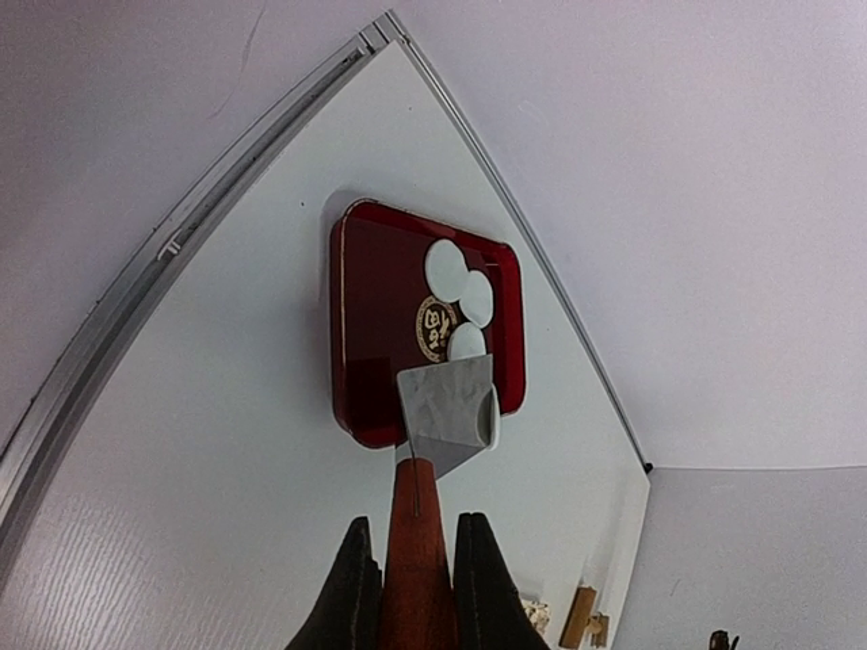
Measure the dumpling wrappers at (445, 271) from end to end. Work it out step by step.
Physical size ~ 5.4 cm
Edges: (437, 241), (454, 301)
Apparent size = sqrt((454 - 437)**2 + (301 - 241)**2) = 62 px
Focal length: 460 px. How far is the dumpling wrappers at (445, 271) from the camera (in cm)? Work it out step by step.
Depth = focal length * physical size / apparent size = 460 * 5.4 / 62 = 40.1 cm
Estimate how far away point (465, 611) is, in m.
0.063
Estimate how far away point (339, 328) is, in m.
0.300
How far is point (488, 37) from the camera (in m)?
0.387
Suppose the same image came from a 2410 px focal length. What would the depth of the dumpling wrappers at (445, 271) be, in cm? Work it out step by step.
Depth = focal length * physical size / apparent size = 2410 * 5.4 / 62 = 209.9 cm
